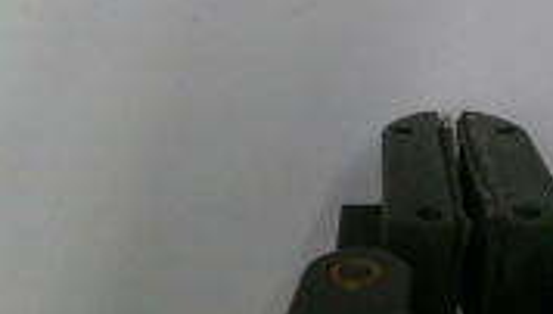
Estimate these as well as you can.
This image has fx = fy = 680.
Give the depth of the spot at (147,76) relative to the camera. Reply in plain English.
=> The spot at (147,76) has a depth from the camera of 12.1 cm.
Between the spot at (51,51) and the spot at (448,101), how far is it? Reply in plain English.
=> The segment joining the spot at (448,101) and the spot at (51,51) has a length of 6.8 cm.
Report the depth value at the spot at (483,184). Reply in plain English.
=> The depth of the spot at (483,184) is 8.4 cm.
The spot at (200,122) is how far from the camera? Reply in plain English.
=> The distance from the camera to the spot at (200,122) is 11.8 cm.
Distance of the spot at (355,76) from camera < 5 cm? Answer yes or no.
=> no
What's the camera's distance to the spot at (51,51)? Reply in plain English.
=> As far as I can tell, the spot at (51,51) is 12.4 cm from the camera.
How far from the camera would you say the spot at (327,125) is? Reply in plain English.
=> The depth of the spot at (327,125) is 11.4 cm.
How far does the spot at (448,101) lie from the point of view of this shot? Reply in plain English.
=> The camera sees the spot at (448,101) at a depth of 11.1 cm.
